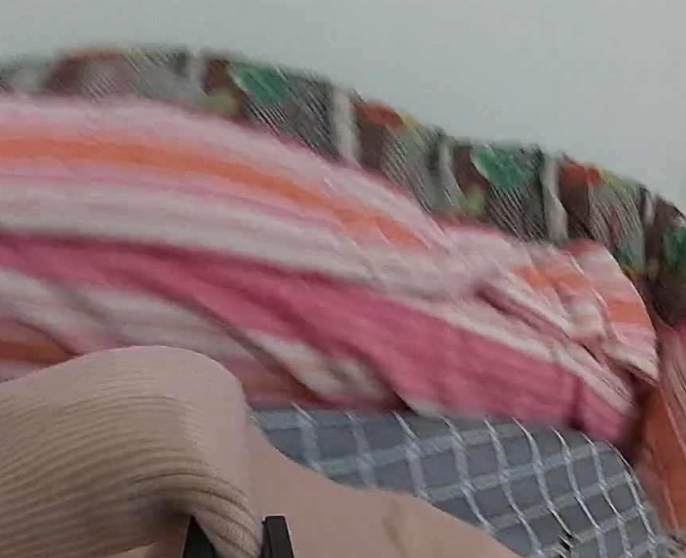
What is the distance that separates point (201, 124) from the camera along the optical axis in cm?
37.4

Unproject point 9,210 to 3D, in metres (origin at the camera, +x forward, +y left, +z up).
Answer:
(0.270, 0.216, 0.059)

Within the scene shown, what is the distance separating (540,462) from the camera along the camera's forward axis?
15.22 inches

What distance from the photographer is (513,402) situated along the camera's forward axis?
16.66 inches

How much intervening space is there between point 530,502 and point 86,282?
0.39 meters

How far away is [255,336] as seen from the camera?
34.1 centimetres

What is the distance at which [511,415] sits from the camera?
41.9 cm

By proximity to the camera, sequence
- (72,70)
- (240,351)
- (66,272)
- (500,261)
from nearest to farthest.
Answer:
(66,272)
(240,351)
(72,70)
(500,261)

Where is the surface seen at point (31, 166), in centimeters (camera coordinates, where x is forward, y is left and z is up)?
(28.1, 20.4, 9.1)

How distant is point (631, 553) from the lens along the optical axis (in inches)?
13.61

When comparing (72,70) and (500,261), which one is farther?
(500,261)

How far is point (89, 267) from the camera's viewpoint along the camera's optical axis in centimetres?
29.7

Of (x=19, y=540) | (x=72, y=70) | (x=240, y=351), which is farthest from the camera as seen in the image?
(x=72, y=70)

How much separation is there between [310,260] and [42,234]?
0.615ft

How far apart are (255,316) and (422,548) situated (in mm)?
195

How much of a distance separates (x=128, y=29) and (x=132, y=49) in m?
0.07

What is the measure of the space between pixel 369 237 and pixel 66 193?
0.23m

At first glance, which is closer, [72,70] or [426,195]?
[72,70]

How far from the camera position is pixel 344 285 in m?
0.36

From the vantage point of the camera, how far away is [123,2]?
47.3cm

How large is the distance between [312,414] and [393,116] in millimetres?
357

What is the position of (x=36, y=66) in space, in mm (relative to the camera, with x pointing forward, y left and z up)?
(370, 268, 227)

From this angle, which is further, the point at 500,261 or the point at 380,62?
the point at 380,62
